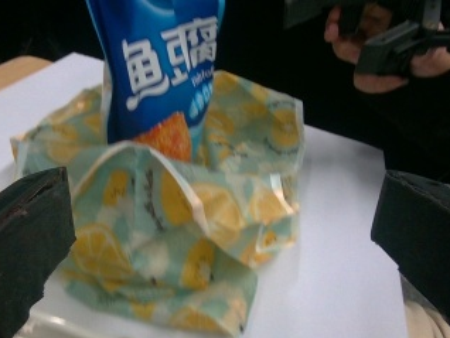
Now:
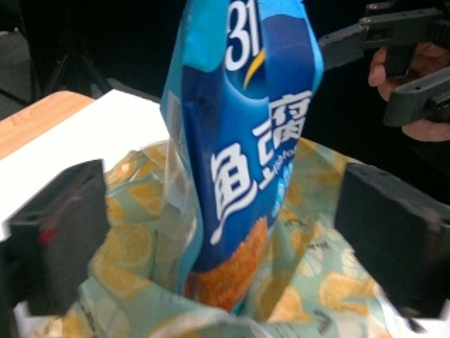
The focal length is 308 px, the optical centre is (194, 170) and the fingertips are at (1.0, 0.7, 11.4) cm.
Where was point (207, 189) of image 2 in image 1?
[118, 63]
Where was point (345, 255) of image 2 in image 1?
[262, 165]
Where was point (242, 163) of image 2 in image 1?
[154, 57]
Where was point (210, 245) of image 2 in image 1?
[126, 108]
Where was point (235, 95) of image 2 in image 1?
[143, 2]
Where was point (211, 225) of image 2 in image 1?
[125, 91]
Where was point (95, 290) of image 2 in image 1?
[46, 165]
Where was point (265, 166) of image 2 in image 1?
[175, 66]
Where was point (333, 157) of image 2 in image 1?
[253, 89]
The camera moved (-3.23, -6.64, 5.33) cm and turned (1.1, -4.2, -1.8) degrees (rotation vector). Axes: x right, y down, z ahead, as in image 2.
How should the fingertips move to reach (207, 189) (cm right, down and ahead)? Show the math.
Match in image 1: (118, 63)
Lens distortion: small
Corrected for the turn = (118, 63) rotated by (-1.1, 4.2, 1.8) degrees = (145, 69)
Disparity in y = 69 - 189 = -120 px
Pixels from centre = 69 - 170 = -101 px
Depth = (focal length · move down - pixels from centre · move ahead) / disparity = (308 · (-6.64) - (-101) · 5.33) / (-120) = (-2045.12 - (-538.33)) / (-120) = -1506.79 / (-120) = 12.6 cm
Right of the camera = (x - centre x) · depth / focal length = (207 - 194) · 12.6 / 308 = 0.5 cm
Down from the camera = (y - centre y) · depth / focal length = (189 - 170) · 12.6 / 308 = 0.8 cm
Offset = (right, down, depth) - fingertips = (0.5, 0.8, 12.6) - (1.0, 0.7, 11.4) = (-0.5, 0.1, 1.2) cm
Would closing now pinch that exact spot? maybe
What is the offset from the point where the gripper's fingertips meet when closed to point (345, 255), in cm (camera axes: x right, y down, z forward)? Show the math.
Match in image 1: (262, 165)
Lens distortion: small
Corrected for the turn = (262, 165) rotated by (-1.1, 4.2, 1.8) degrees = (286, 173)
Disparity in y = 173 - 255 = -82 px
Pixels from centre = 173 - 170 = 3 px
Depth = (focal length · move down - pixels from centre · move ahead) / disparity = (308 · (-6.64) - 3 · 5.33) / (-82) = (-2045.12 - 15.99) / (-82) = -2061.11 / (-82) = 25.1 cm
Right of the camera ≈ 12.5 cm
Down from the camera ≈ 7.0 cm
Offset = (right, down, depth) - fingertips = (12.5, 7.0, 25.1) - (1.0, 0.7, 11.4) = (11.5, 6.3, 13.7) cm
Would closing now pinch that exact spot? no
